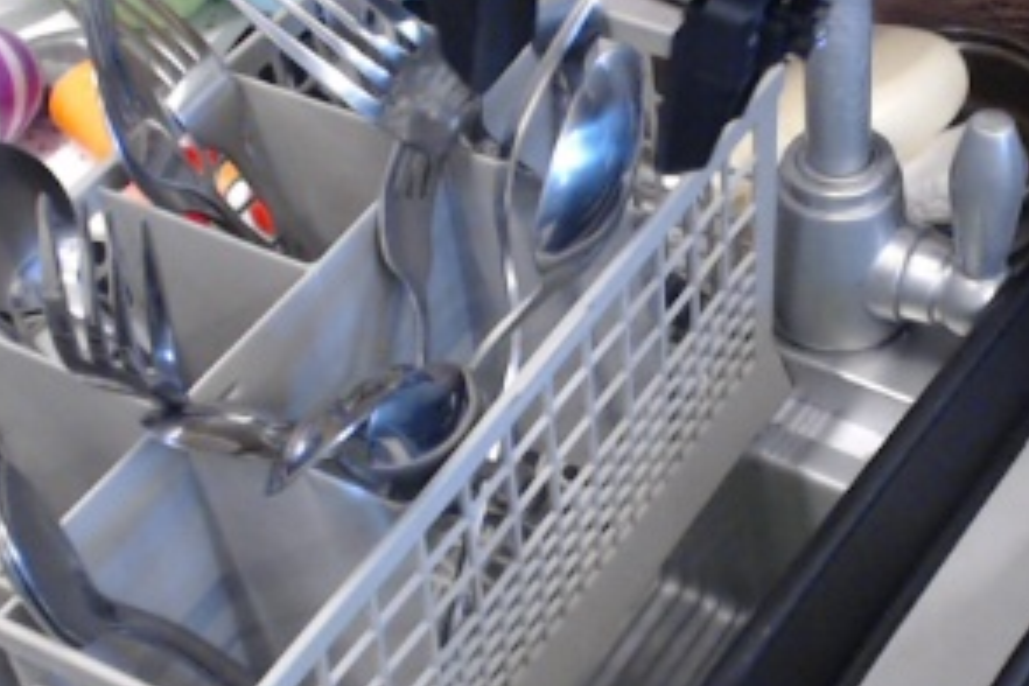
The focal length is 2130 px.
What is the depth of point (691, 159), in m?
0.465
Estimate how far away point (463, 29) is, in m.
0.467
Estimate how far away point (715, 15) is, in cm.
43.3
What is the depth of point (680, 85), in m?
0.450
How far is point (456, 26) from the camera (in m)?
0.467
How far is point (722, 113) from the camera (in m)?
0.453
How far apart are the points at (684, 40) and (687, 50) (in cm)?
0.3
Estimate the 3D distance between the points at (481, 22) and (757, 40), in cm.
6.8
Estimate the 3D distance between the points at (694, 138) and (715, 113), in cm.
1.0
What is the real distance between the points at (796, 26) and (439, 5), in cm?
8.3
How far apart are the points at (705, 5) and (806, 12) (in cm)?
2.1
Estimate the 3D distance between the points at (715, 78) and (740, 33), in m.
0.014
